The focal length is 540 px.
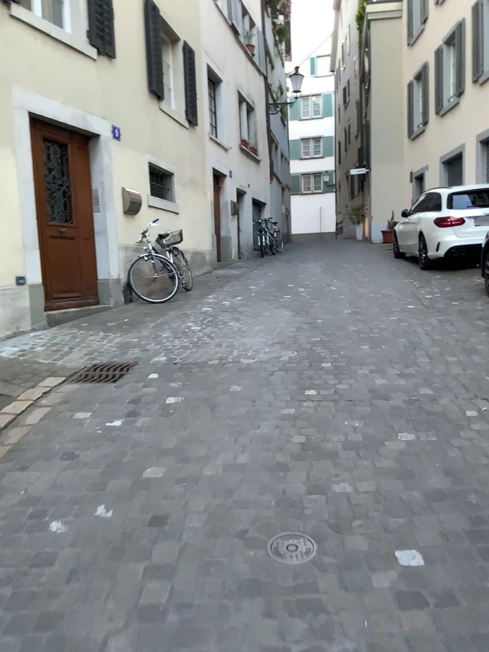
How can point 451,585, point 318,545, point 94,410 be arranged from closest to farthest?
point 451,585 → point 318,545 → point 94,410

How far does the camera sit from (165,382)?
3.88 meters

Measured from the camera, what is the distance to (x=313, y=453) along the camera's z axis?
2.70m

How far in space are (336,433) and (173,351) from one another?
2102 millimetres

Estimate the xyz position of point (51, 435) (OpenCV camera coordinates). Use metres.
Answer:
(-1.10, 0.67, 3.08)

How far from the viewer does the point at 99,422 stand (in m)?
3.22

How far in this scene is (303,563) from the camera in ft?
6.23

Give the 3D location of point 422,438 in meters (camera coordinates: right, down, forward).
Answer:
(0.92, 0.61, 2.77)

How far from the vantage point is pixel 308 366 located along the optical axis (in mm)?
4062

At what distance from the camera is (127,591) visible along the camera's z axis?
1.83 metres

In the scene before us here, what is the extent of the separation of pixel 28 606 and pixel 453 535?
59.0 inches

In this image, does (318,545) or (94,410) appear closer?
(318,545)

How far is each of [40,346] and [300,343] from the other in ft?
7.70

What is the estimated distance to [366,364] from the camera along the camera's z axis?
4055 mm

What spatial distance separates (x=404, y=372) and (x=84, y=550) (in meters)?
2.55

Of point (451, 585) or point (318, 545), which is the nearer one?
point (451, 585)

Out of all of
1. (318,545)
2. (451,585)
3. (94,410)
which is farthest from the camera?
(94,410)

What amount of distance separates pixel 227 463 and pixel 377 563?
959 millimetres

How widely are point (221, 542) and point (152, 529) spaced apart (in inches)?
11.9

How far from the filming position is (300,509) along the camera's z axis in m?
2.22

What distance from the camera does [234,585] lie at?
181 centimetres

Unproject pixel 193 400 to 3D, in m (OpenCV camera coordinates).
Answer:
(-0.32, 0.53, 3.51)
